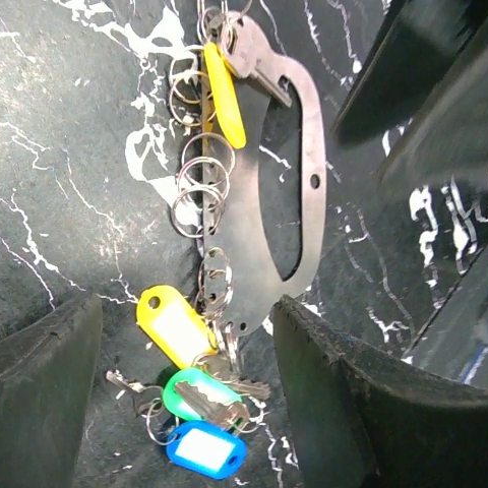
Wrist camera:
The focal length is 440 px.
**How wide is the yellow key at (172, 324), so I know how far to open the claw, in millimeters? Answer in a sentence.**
The true width of the yellow key at (172, 324) is 22 mm.

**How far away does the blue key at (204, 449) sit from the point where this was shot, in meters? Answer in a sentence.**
Along the camera's viewing axis, the blue key at (204, 449) is 0.202 m out.

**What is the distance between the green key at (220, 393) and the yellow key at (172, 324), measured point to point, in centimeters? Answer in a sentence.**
The green key at (220, 393) and the yellow key at (172, 324) are 4.4 cm apart.

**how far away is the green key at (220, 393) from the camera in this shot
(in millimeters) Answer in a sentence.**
Seen from the camera, the green key at (220, 393) lies at a depth of 207 mm.

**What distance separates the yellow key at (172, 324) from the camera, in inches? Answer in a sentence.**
The distance between the lens and the yellow key at (172, 324) is 7.5 in.

